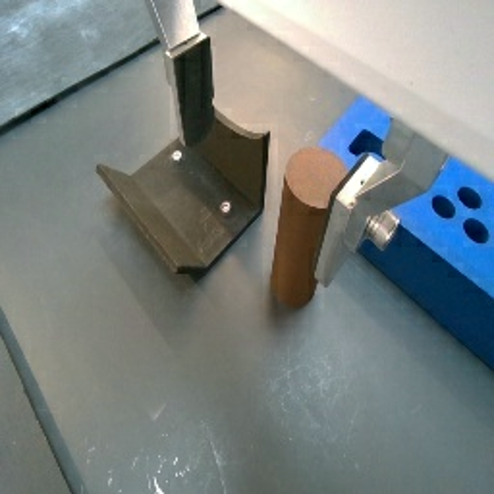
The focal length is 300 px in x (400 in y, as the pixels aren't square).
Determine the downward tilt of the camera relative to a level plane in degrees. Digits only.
55

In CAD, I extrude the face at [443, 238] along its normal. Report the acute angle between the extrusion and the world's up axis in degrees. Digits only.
0

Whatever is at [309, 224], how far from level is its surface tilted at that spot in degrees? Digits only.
89

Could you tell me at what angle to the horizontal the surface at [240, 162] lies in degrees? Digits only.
89

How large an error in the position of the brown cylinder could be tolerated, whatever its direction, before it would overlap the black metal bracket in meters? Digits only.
0.04

